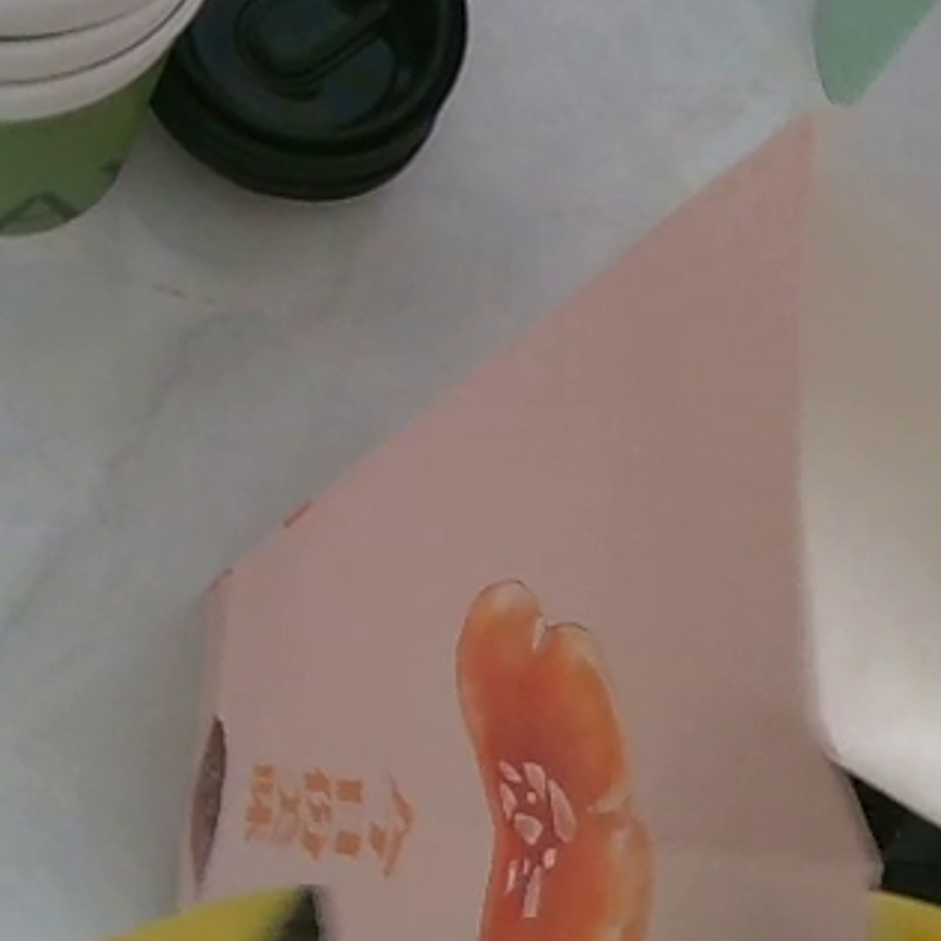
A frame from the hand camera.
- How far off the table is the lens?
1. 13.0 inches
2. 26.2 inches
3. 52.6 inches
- 1. 13.0 inches
